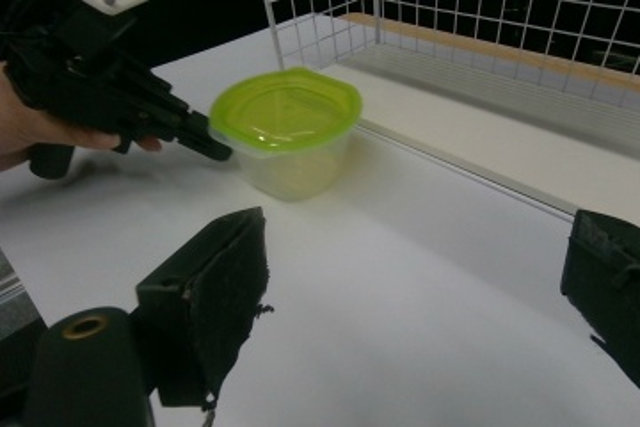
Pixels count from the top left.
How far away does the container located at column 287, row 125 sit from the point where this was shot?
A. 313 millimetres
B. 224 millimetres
A. 313 millimetres

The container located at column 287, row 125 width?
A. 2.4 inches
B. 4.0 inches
B. 4.0 inches

